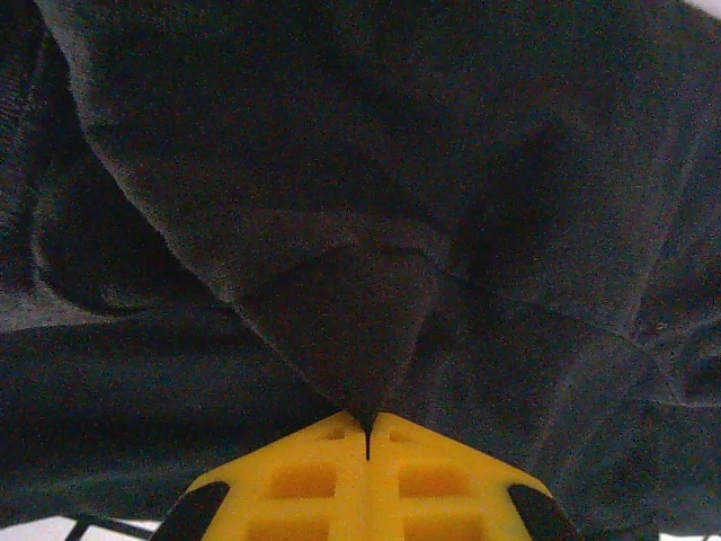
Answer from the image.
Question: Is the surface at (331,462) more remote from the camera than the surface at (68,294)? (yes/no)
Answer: no

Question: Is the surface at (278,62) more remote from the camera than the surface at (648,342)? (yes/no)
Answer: no

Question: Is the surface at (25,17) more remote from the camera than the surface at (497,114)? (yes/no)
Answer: no

